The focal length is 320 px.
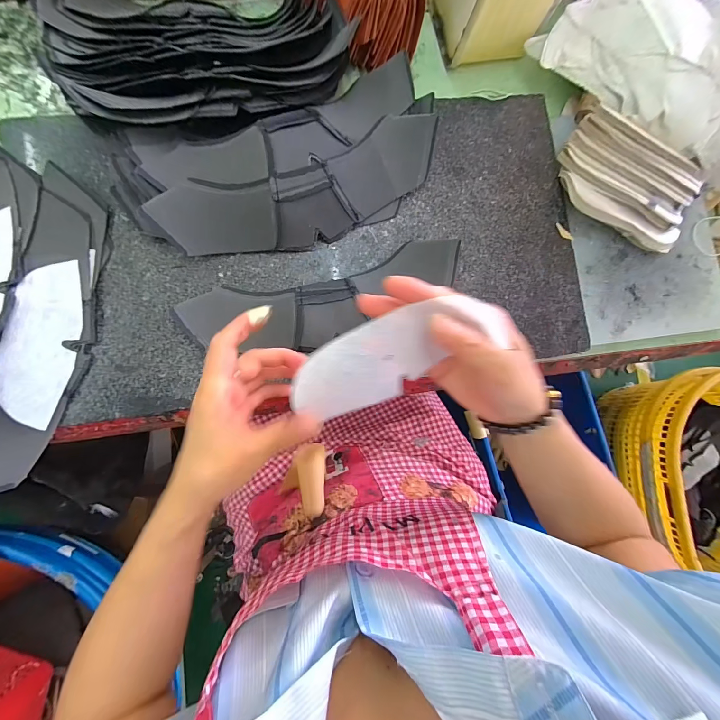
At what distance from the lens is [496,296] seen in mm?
383

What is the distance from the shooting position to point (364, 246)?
14.71 inches

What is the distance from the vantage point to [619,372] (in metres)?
1.21

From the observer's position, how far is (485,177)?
0.40 m

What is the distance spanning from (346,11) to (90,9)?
11.67 inches

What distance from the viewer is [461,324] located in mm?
209

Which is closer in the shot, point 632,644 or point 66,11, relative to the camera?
point 632,644

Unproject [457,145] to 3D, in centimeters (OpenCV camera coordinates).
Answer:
(12.1, -26.4, 39.6)

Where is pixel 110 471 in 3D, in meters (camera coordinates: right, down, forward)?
(-0.375, 0.167, 0.480)

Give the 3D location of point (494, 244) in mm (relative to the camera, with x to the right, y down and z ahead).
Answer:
(163, -140, 389)

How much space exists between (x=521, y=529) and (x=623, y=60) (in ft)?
1.83

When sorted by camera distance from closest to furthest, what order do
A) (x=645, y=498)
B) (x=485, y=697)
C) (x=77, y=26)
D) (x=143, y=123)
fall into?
1. (x=485, y=697)
2. (x=143, y=123)
3. (x=77, y=26)
4. (x=645, y=498)

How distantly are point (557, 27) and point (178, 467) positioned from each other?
26.00 inches

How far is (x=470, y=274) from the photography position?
383 mm

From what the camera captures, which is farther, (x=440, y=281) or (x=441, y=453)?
(x=441, y=453)

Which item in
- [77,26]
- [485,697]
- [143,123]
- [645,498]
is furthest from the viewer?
[645,498]

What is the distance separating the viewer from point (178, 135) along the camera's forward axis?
1.111 feet

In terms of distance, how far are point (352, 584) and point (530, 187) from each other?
46.6 cm

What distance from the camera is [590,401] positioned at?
2.312 ft

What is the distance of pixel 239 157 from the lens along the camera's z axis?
332 mm

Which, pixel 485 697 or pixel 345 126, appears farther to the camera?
pixel 345 126

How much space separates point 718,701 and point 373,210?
42.6 centimetres

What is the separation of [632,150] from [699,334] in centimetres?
25.4
